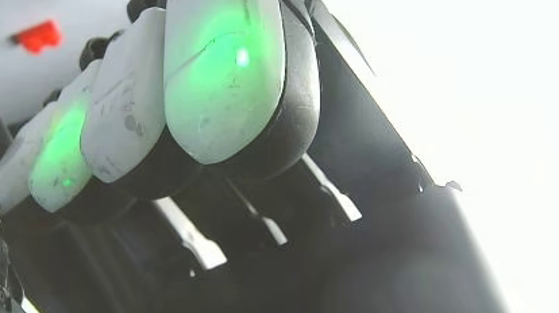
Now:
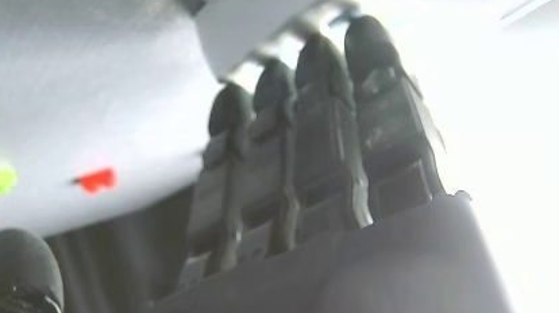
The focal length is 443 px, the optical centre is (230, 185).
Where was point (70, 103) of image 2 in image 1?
out of view
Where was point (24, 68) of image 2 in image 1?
out of view
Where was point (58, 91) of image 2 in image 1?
out of view
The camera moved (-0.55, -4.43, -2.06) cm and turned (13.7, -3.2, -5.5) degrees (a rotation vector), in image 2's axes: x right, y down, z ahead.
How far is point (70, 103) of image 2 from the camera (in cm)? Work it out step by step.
Same point in image 1: out of view, so can't triangulate
Depth ≈ 25.1 cm
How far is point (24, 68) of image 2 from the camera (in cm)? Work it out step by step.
Same point in image 1: out of view, so can't triangulate
Depth ≈ 19.0 cm
